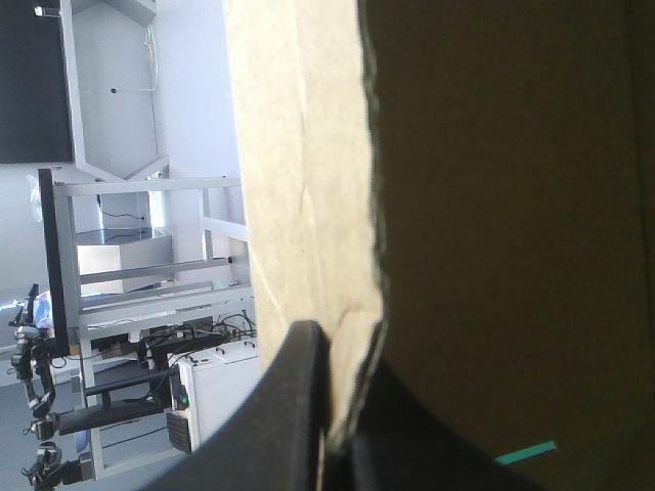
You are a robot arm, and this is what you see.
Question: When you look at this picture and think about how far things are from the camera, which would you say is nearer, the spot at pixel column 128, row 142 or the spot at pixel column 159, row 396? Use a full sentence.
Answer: In the depth comparison of the spot at pixel column 128, row 142 and the spot at pixel column 159, row 396, the closer one is the spot at pixel column 159, row 396.

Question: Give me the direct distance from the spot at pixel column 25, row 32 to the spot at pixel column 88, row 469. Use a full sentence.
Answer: As the crow flies, the spot at pixel column 25, row 32 to the spot at pixel column 88, row 469 is 3.59 metres.

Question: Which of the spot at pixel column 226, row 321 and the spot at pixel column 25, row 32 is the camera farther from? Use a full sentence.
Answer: Of the spot at pixel column 226, row 321 and the spot at pixel column 25, row 32, the more remote from the camera is the spot at pixel column 25, row 32.

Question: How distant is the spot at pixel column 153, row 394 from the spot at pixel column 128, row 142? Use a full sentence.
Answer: Measured point to point, the spot at pixel column 128, row 142 and the spot at pixel column 153, row 394 are 2.64 metres apart.

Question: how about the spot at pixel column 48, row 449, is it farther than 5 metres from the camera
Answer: No

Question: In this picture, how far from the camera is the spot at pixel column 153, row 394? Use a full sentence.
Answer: Looking through the camera, the spot at pixel column 153, row 394 is about 3.06 metres away.

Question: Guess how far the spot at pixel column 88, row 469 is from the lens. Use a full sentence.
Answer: Relative to the camera, the spot at pixel column 88, row 469 sits at a depth of 3.39 metres.

